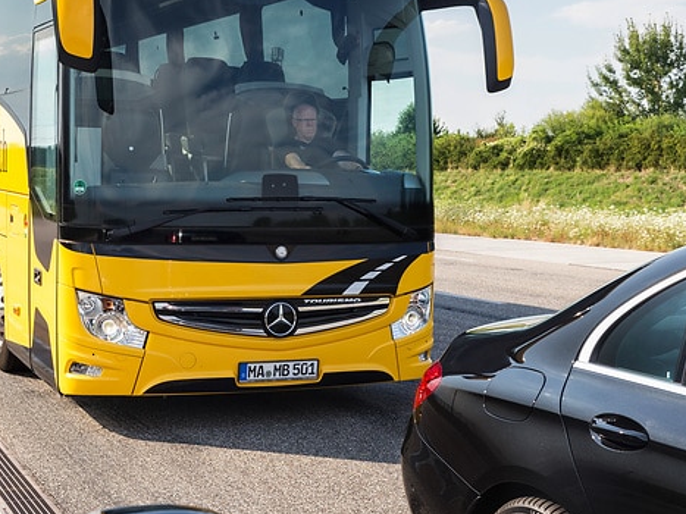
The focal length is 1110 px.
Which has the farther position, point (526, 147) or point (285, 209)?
point (526, 147)

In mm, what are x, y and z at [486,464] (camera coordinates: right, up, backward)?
(467, -676, -3642)

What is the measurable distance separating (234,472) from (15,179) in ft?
9.83

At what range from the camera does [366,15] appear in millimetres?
7485

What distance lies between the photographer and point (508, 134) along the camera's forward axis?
202 feet

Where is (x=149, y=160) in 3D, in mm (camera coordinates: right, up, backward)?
(-1182, 587, -6716)

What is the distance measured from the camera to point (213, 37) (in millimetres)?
7033

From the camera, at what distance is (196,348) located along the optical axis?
677cm

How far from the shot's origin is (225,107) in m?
6.98

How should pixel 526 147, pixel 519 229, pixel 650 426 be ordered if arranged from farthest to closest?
pixel 526 147, pixel 519 229, pixel 650 426

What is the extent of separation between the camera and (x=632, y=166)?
50178mm

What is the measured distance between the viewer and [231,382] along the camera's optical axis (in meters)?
6.88

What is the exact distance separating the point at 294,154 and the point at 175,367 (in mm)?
1544

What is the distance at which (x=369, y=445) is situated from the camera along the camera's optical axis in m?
6.67

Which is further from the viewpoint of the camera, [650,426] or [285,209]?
[285,209]

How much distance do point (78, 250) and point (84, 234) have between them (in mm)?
104

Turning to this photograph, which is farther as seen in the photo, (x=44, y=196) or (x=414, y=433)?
(x=44, y=196)

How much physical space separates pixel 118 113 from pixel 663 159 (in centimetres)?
4509

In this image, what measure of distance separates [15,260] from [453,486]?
4.94 meters

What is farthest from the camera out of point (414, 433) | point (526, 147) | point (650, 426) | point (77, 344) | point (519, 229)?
point (526, 147)

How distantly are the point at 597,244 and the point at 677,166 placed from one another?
2364cm

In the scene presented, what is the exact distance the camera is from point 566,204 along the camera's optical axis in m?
47.6

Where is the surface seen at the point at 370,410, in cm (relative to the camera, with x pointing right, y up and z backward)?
(19, -106, -766)
